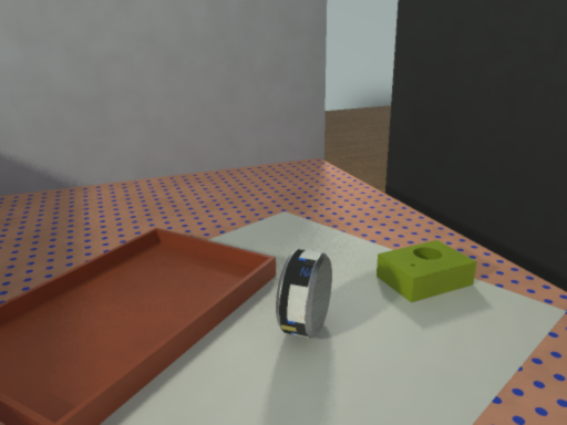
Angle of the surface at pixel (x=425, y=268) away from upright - 89°
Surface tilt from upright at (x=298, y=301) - 20°
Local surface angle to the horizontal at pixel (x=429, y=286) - 90°
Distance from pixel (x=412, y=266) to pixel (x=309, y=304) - 17.3 cm
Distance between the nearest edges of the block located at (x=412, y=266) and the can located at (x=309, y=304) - 9.1 cm
